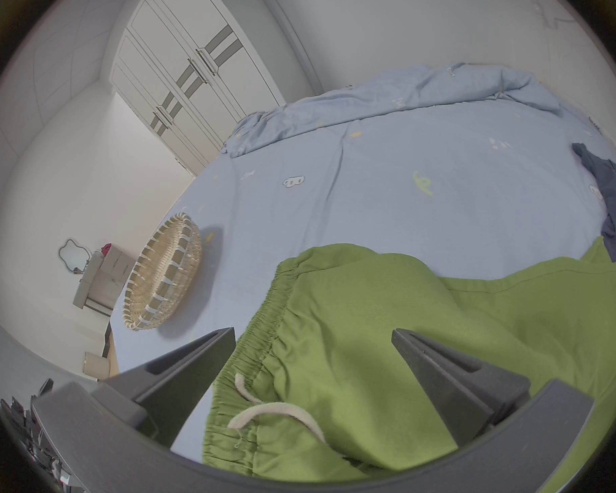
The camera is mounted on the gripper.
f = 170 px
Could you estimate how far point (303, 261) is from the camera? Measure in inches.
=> Approximately 7.8 in.
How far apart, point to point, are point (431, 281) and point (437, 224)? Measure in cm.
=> My estimate is 8.2 cm.
